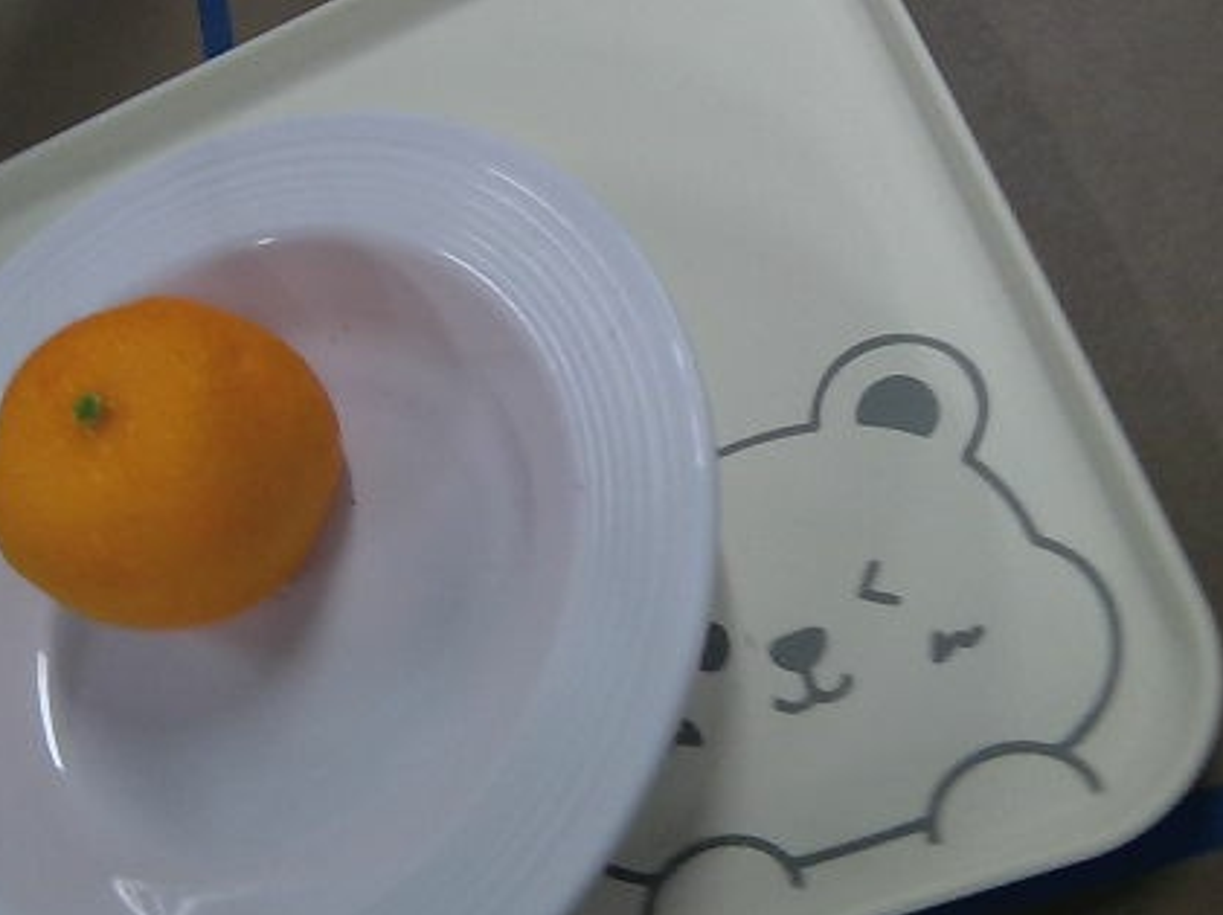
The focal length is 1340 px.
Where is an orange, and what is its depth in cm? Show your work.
Position in the image: (167, 457)
Edge pixels: (110, 623), (215, 309)
Size in pixels = √((215 − 110)² + (623 − 309)²) = 331 px
Physical size ≈ 6.5 cm
Depth = focal length × physical size / size in pixels = 1340 × 6.5 / 331 = 26.3 cm
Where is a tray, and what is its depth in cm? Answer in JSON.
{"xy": [963, 686], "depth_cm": 24.7}
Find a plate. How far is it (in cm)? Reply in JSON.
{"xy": [265, 835], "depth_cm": 27.0}
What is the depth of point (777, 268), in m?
0.30
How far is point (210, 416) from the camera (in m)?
0.26
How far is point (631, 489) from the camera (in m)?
0.24
